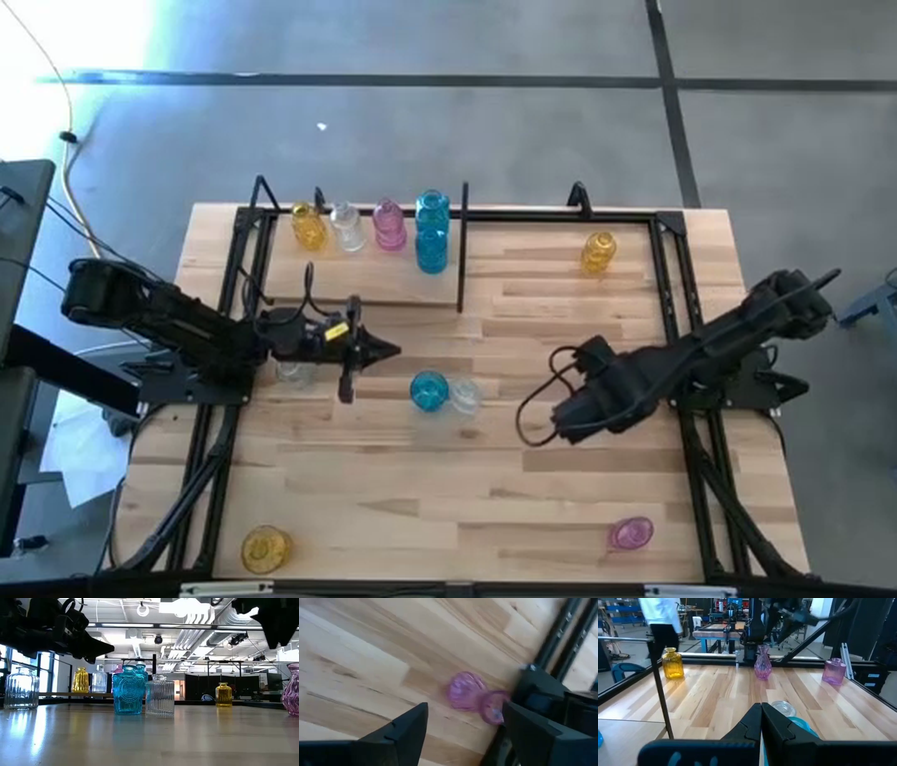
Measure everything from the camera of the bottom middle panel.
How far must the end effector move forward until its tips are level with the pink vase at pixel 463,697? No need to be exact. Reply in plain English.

To be level with the pink vase at pixel 463,697, the gripper must still advance 15 cm.

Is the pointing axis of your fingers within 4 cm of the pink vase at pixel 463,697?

No

